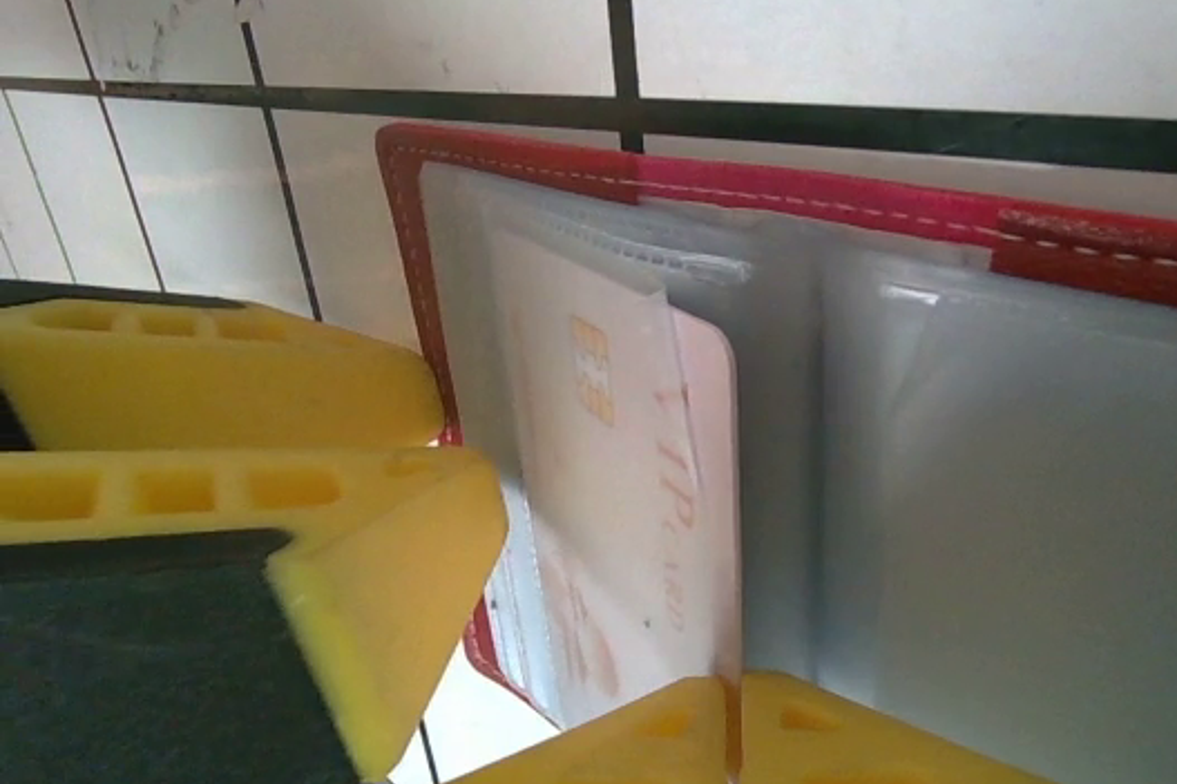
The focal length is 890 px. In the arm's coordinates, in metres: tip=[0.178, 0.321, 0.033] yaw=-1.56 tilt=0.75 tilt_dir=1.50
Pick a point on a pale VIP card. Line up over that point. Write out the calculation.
Pale VIP card: pixel (637, 501)
Where the gripper would land: (797, 670)
Offset right in the image: about -0.019 m
Offset up in the image: about 0.018 m
Image right, in the arm's axes = (cos(yaw), sin(yaw)) = (cos(-1.56), sin(-1.56)) = (0.011, -1.000)
Image up, in the arm's axes = (-sin(yaw), cos(yaw)) = (1.000, 0.011)
Move = offset right * image right + offset up * image up = -0.019 * (0.011, -1.000) + 0.018 * (1.000, 0.011) = (0.018, 0.019) m
New position = tip + move = (0.178, 0.321) + (0.018, 0.019) = (0.196, 0.340) m
Length of the move = sqrt(0.018^2 + 0.019^2) = 0.026 m
Already lined up (within 0.02 m)? 0.026 >= 0.02, so no
